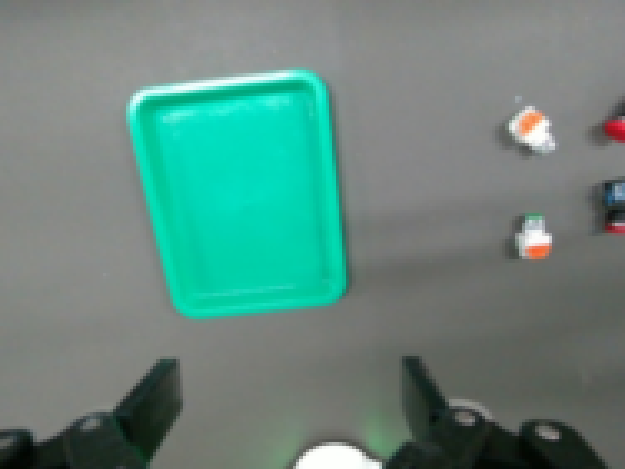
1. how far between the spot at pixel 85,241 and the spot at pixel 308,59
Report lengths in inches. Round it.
Around 17 inches
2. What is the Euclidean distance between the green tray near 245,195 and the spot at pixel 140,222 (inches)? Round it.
Around 6 inches
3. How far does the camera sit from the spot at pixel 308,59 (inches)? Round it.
Around 20 inches
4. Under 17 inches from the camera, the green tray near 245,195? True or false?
False
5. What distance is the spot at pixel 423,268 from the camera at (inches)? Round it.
Around 23 inches
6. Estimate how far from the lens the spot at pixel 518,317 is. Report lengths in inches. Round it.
Around 24 inches
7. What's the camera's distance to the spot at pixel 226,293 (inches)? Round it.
Around 23 inches
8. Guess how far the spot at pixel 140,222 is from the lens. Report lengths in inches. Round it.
Around 22 inches
